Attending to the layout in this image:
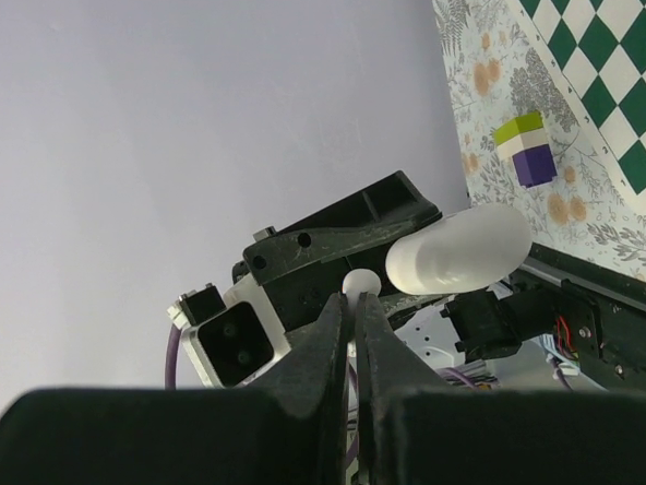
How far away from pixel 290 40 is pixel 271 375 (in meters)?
0.809

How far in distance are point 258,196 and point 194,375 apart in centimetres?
36.0

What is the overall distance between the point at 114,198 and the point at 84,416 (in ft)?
2.831

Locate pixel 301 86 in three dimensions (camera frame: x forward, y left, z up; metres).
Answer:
(0.822, 0.035, 0.269)

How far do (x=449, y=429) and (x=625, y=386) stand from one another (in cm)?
59.0

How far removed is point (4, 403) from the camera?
0.876 metres

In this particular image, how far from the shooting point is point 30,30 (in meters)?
0.758

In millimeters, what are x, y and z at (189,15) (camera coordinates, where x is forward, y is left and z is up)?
(779, 215, 368)

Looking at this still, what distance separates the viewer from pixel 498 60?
23.06 inches

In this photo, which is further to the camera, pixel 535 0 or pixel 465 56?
pixel 465 56

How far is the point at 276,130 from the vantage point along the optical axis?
832 millimetres

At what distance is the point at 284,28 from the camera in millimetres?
799

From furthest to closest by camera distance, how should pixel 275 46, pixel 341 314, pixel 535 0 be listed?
pixel 275 46, pixel 535 0, pixel 341 314

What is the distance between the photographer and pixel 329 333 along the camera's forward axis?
4.14 inches

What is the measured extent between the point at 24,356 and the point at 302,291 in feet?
2.618

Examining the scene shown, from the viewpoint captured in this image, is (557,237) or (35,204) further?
(35,204)

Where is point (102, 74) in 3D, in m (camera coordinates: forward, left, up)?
(0.782, 0.354, 0.270)

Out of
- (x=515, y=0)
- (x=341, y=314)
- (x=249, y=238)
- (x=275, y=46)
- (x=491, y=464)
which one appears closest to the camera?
(x=491, y=464)

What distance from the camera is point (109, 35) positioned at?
2.533 ft

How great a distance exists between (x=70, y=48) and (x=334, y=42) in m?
0.422

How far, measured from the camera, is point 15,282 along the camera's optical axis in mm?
835

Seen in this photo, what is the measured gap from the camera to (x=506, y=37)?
1.810 feet
